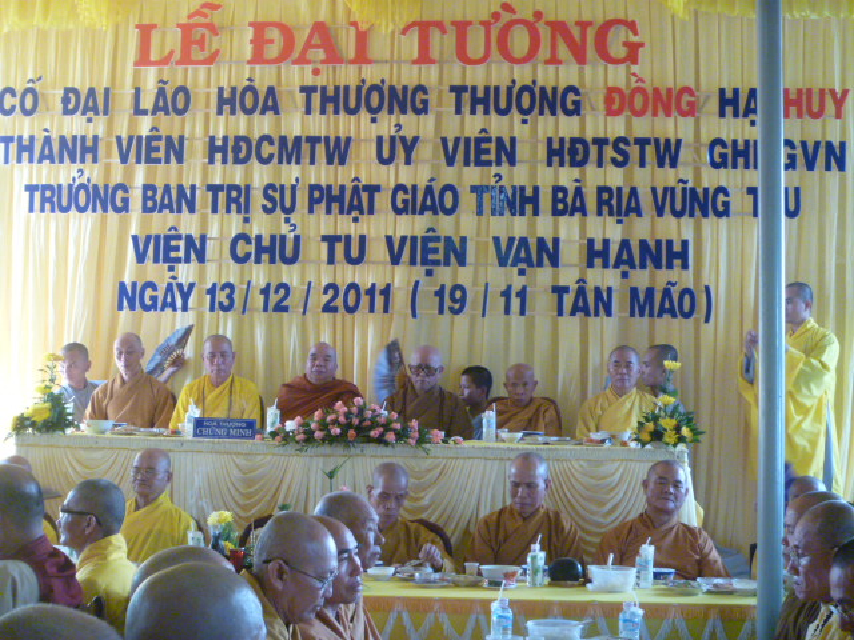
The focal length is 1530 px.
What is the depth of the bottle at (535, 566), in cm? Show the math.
Edge pixels: (538, 540), (539, 586)
Physical size ≈ 18.0 cm
Apparent size = √((539 − 538)² + (586 − 540)²) = 46 px
Distance = focal length × physical size / apparent size = 1530 × 18.0 / 46 = 598.7 cm
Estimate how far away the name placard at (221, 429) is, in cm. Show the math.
Edge pixels: (193, 427), (258, 429)
Physical size ≈ 32.7 cm
Apparent size = √((258 − 193)² + (429 − 427)²) = 65 px
Distance = focal length × physical size / apparent size = 1530 × 32.7 / 65 = 769.7 cm
